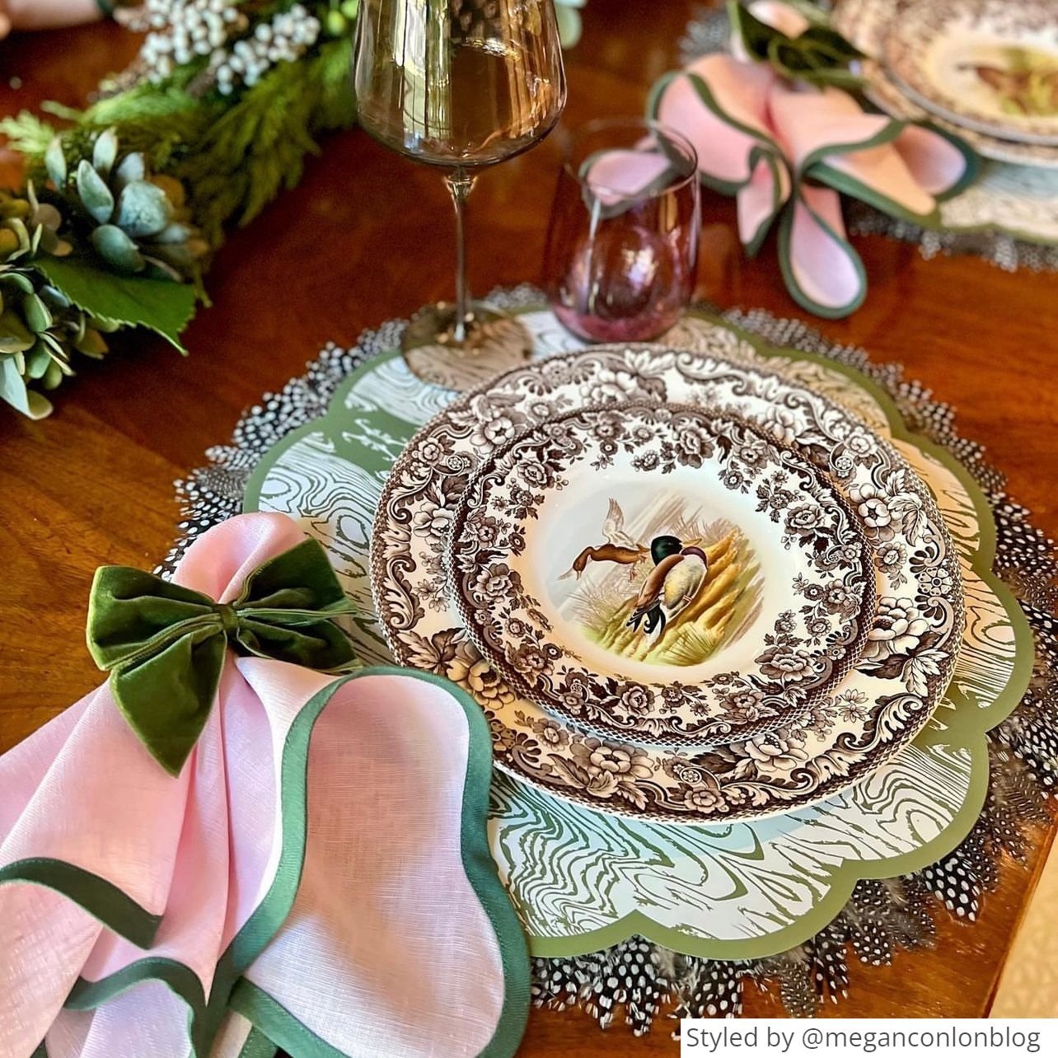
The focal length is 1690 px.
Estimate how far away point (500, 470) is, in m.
0.791
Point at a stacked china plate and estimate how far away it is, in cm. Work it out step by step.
Position in the image: (671, 583)
Endpoints: (380, 503), (951, 659)
Size in the image = √((951 - 380)² + (659 - 503)²) = 592 px
Real size ≈ 26.7 cm
Depth = focal length · real size / size in the image = 1690 · 26.7 / 592 = 76.2 cm
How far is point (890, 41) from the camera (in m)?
1.090
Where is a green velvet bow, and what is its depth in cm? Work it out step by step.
Position in the image: (200, 637)
Endpoints: (103, 669), (344, 595)
Size in the image = √((344 - 103)² + (669 - 595)²) = 252 px
Real size ≈ 10.5 cm
Depth = focal length · real size / size in the image = 1690 · 10.5 / 252 = 70.4 cm
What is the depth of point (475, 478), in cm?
78.6
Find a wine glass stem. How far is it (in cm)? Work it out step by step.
Position in the image: (459, 203)
Endpoints: (461, 167), (461, 341)
Size in the image = 341 - 167 = 174 px
Real size ≈ 8.6 cm
Depth = focal length · real size / size in the image = 1690 · 8.6 / 174 = 83.5 cm
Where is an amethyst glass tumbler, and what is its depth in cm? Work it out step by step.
Position in the image: (624, 231)
Endpoints: (610, 341), (639, 119)
Size in the image = √((639 - 610)² + (341 - 119)²) = 224 px
Real size ≈ 11.7 cm
Depth = focal length · real size / size in the image = 1690 · 11.7 / 224 = 88.3 cm
